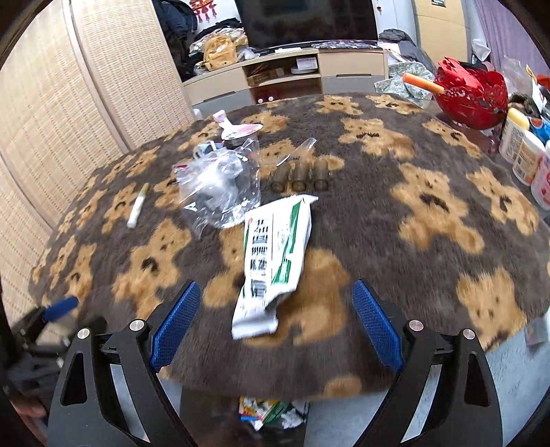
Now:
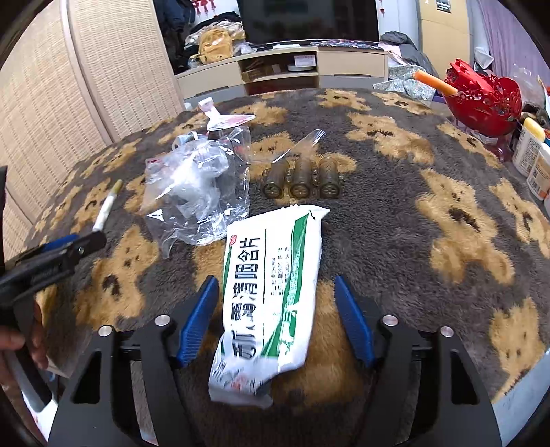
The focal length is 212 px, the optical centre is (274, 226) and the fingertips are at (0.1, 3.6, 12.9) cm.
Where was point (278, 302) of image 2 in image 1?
[281, 254]
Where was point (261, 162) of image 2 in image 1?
[268, 165]
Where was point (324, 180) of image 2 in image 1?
[317, 176]
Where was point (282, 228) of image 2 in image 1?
[284, 211]
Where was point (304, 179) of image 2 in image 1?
[302, 177]
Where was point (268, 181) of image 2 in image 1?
[274, 179]
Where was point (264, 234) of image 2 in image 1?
[272, 217]
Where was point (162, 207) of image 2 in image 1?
[194, 201]
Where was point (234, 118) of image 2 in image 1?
[244, 128]
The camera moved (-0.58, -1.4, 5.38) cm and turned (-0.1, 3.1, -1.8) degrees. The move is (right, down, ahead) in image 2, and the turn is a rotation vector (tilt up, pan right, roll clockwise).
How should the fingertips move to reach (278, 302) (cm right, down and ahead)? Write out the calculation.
In image 1: (281, 254)
Lens distortion: too large to triangulate
Depth by eye ≈ 8.9 cm
Right of the camera = (x - centre x) · depth / focal length = (278 - 274) · 8.9 / 212 = 0.2 cm
Down from the camera = (y - centre y) · depth / focal length = (302 - 226) · 8.9 / 212 = 3.2 cm
Offset = (right, down, depth) - fingertips = (0.2, 3.2, 8.9) - (0.1, 3.6, 12.9) = (0.1, -0.4, -4.0) cm
Between the fingers? maybe
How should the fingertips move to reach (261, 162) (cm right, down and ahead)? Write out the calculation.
In image 1: (268, 165)
Lens distortion: small
Without the rotation = (268, 165) rotated by (0.1, -3.1, 1.8) degrees = (258, 164)
Disparity in x = 258 - 261 = -3 px, too small to triangulate
Depth by eye ≈ 21.3 cm
Right of the camera ≈ -1.4 cm
Down from the camera ≈ -6.6 cm
Offset = (right, down, depth) - fingertips = (-1.4, -6.6, 21.3) - (0.1, 3.6, 12.9) = (-1.5, -10.2, 8.4) cm
Between the fingers? no
